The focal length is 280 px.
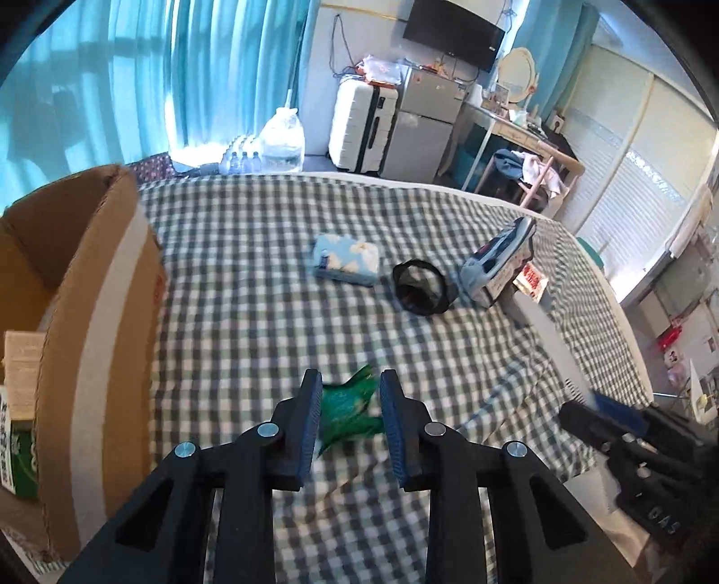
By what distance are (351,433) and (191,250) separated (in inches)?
10.27

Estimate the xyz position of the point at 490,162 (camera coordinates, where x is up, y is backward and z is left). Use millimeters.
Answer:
(942, -1448, -917)

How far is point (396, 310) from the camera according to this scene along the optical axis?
0.296m

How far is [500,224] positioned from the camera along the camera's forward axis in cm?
40.6

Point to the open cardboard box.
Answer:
[99,314]

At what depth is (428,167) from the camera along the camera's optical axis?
5.371ft

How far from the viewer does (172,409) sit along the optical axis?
0.193m

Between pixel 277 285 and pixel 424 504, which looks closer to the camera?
pixel 424 504

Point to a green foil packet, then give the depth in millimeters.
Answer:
(348, 411), 199 millimeters

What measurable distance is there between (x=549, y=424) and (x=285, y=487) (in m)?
0.326

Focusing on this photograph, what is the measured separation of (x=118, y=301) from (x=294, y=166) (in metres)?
1.446

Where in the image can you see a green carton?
[23, 449]

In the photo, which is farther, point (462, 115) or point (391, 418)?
point (462, 115)

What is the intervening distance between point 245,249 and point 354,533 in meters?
0.307

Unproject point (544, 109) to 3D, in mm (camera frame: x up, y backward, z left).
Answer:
(1683, -1435, -1662)

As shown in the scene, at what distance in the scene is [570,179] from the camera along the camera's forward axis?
1553 millimetres

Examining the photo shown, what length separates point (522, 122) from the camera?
132.6cm

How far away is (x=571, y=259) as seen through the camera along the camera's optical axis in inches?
17.25

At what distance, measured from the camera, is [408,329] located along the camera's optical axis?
0.285 m

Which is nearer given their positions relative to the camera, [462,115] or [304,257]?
[304,257]
